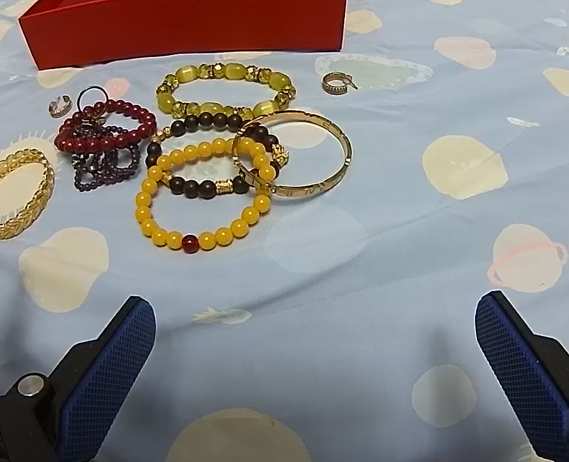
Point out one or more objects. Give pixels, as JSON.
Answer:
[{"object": "yellow bead bracelet", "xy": [203, 201]}, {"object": "green-yellow bead bracelet", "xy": [226, 93]}, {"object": "plain gold bangle", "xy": [315, 160]}]

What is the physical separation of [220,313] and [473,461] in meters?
0.110

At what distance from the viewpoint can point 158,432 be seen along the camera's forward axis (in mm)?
126

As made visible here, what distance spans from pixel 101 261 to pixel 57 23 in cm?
18.4

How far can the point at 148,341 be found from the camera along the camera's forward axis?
4.51 inches

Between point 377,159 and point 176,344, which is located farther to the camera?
point 377,159

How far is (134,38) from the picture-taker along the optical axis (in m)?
0.235

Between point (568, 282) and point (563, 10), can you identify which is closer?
point (568, 282)

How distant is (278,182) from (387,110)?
0.078 meters

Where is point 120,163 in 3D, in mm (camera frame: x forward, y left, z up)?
(198, 89, 34)

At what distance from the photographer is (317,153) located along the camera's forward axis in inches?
7.63

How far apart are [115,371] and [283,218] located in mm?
102

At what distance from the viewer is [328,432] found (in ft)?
0.408

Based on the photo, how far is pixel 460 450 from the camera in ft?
0.379

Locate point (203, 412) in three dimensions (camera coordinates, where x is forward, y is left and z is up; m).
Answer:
(0.129, 0.030, -0.065)

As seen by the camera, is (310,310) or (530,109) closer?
(310,310)

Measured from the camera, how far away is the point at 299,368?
13.7 centimetres

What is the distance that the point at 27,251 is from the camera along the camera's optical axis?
17.0 centimetres
